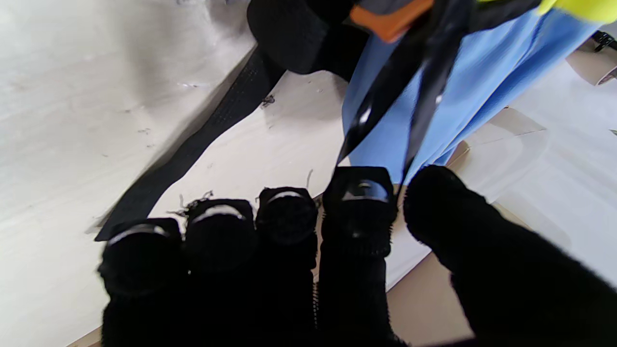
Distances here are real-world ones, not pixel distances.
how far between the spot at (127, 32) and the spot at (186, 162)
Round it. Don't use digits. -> three inches
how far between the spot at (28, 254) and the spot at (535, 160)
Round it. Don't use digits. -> thirty inches
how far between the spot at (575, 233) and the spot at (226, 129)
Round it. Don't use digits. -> twenty-four inches
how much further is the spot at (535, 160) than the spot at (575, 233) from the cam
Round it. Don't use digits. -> four inches
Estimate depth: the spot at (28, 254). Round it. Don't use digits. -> six inches
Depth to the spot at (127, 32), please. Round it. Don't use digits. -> four inches
